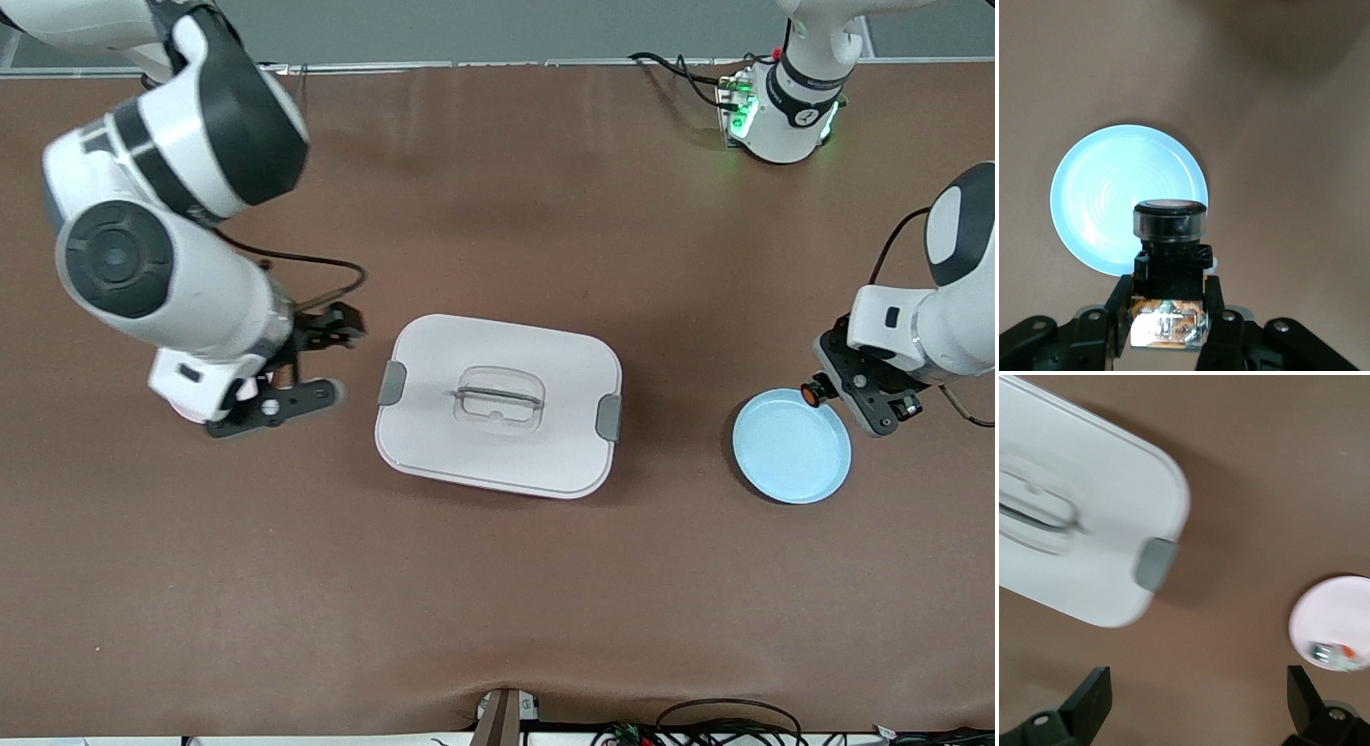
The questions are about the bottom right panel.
left or right to line up w/ the pink plate at <1347, 622>? Answer: Right
How far from the camera would you say the pink plate at <1347, 622> is (centimetres)? Answer: 52.5 cm
